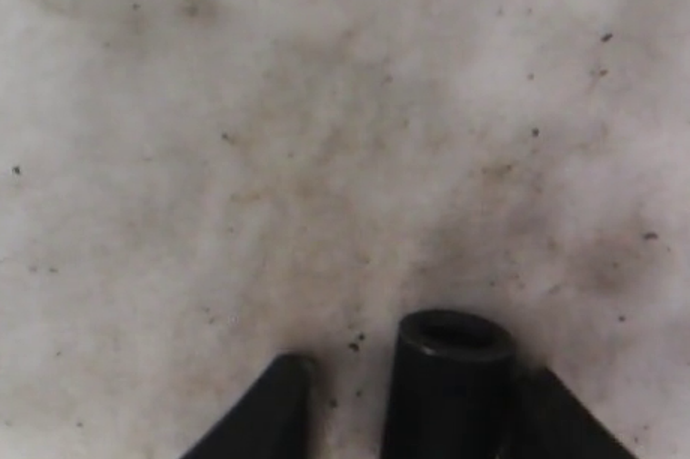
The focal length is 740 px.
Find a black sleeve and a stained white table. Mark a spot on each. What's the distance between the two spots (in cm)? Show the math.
Black sleeve: pixel (443, 455), depth ≈ 10.7 cm
Stained white table: pixel (365, 95), depth ≈ 10.9 cm
Offset across the image ≈ 5.3 cm
Depth offset = 10.9 - 10.7 = 0.2 cm
Total distance = √(offset across the image² + depth offset²) = √(5.3² + 0.2²) = 5.3 cm
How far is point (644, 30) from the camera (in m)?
0.108
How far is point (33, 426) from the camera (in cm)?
12.0
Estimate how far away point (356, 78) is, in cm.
10.8
